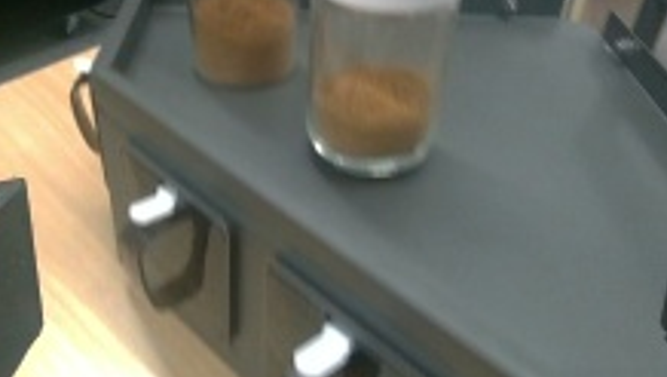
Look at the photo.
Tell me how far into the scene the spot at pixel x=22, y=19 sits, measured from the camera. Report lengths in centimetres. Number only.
162.1
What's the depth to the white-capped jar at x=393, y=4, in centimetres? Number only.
25.7
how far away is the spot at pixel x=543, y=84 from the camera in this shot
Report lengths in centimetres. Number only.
40.1
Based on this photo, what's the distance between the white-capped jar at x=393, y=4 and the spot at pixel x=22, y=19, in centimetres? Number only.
162.6
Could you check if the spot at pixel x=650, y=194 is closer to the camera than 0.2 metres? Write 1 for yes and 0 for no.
0
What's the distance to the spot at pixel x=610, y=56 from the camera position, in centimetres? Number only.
44.0
